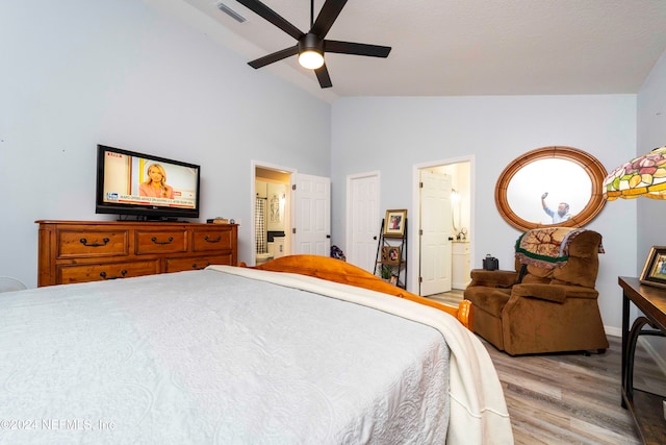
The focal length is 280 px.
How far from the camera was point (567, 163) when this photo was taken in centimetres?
324

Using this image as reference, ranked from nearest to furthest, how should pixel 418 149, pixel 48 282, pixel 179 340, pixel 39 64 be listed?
pixel 179 340 → pixel 48 282 → pixel 39 64 → pixel 418 149

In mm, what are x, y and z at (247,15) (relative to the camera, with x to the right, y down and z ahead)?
(-952, -2296, 3156)

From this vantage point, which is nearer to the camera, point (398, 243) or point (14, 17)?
point (14, 17)

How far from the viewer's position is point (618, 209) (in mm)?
2998

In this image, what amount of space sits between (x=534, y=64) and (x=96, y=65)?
4.21m

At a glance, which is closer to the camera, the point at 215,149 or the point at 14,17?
the point at 14,17

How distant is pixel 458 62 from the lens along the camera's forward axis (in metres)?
3.05

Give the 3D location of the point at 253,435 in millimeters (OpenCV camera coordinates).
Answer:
(-130, 347, 465)

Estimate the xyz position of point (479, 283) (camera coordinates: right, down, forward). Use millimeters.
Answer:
(1663, 699, 3238)

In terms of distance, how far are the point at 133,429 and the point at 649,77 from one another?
4230 millimetres

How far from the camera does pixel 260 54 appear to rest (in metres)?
4.02

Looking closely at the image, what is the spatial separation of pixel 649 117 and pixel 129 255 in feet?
15.8

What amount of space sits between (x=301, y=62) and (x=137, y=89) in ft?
6.18

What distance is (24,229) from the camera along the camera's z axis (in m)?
2.35

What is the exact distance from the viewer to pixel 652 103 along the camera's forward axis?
2.56 meters

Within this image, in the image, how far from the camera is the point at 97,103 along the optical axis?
2.71 meters

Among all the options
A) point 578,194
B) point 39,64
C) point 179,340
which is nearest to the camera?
point 179,340

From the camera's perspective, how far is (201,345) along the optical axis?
778 mm

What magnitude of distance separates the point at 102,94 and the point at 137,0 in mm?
1125

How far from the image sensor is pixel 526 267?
3119 millimetres

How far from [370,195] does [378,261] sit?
3.75 feet

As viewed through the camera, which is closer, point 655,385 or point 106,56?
point 655,385
